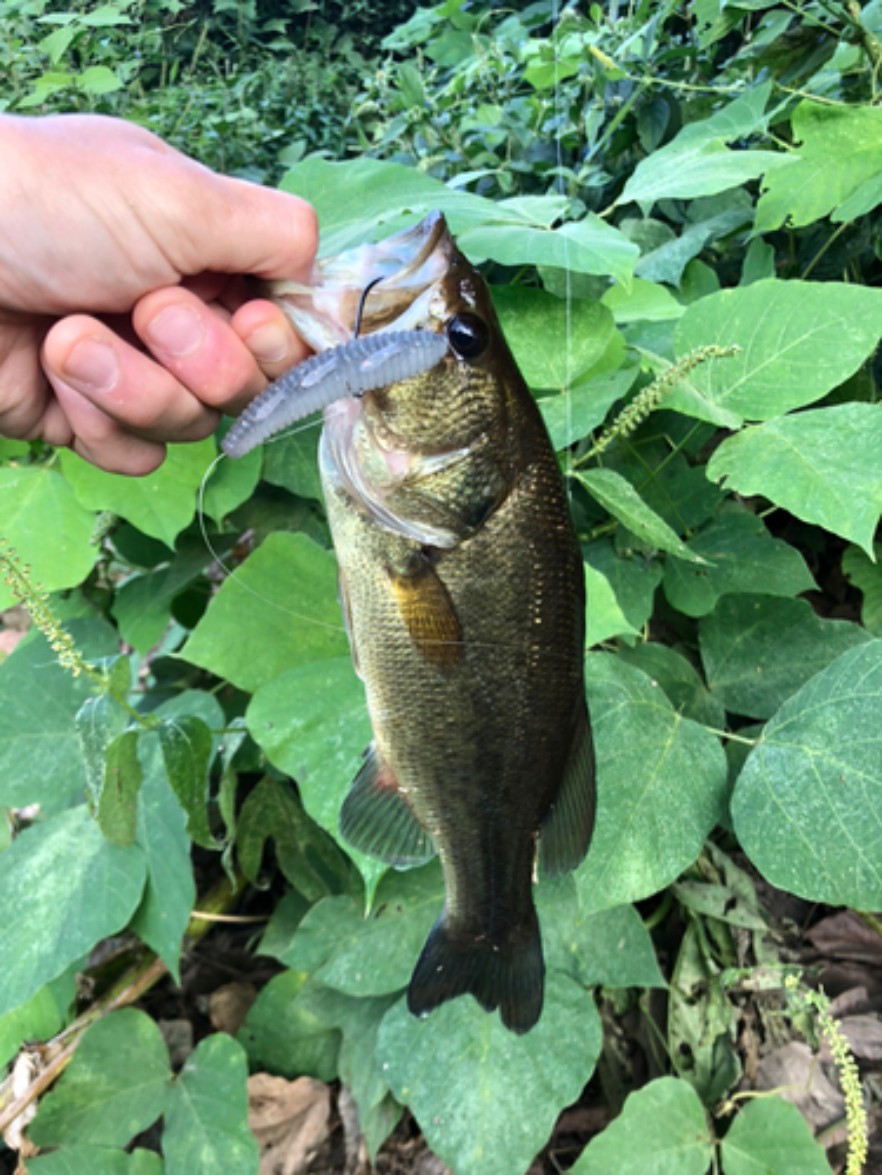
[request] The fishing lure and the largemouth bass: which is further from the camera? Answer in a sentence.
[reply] The largemouth bass is deeper.
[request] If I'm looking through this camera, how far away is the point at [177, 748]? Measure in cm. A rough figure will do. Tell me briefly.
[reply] Looks like 39 centimetres.
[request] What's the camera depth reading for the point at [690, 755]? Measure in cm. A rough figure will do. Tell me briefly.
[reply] Depth: 40 centimetres.
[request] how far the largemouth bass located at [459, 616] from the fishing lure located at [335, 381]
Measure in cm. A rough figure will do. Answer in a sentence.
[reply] It comes to 9 centimetres.
